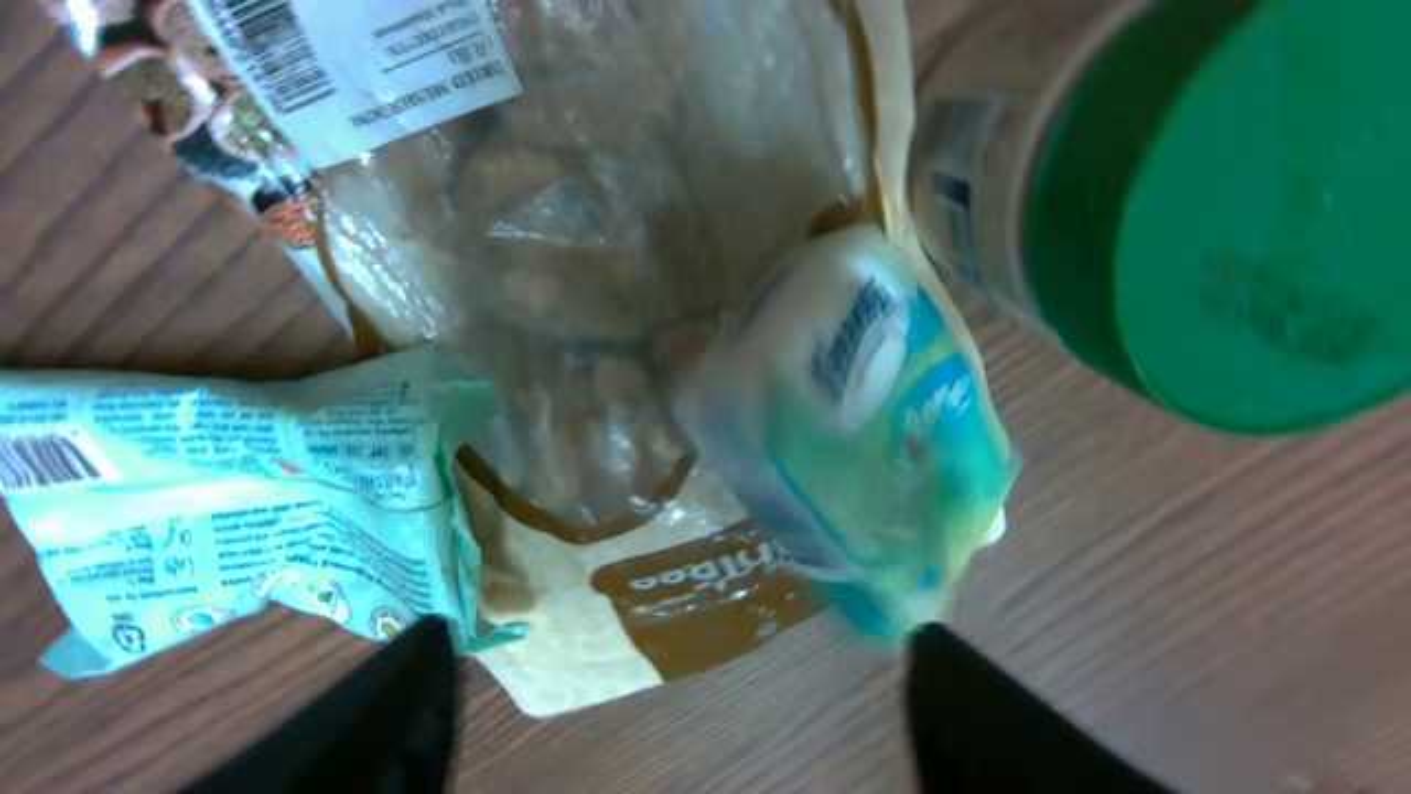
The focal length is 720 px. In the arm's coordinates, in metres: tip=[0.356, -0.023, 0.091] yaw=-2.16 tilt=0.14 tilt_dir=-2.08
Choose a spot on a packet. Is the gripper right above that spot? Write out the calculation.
Packet: at (212, 497)
Spot straight below the gripper: (655, 414)
Offset right in the image ~ -0.098 m
Offset up in the image ~ -0.014 m
Image right, in the arm's axes = (cos(yaw), sin(yaw)) = (cos(-2.16), sin(-2.16)) = (-0.556, -0.831)
Image up, in the arm's axes = (-sin(yaw), cos(yaw)) = (0.831, -0.556)
Move = offset right * image right + offset up * image up = -0.098 * (-0.556, -0.831) + (-0.014) * (0.831, -0.556) = (0.043, 0.089) m
Target = tip + move = (0.356, -0.023) + (0.043, 0.089) = (0.399, 0.066) m
Distance to move = sqrt(0.043**2 + 0.089**2) = 0.099 m
Lined up (within 0.02 m)? 0.099 >= 0.02, so no
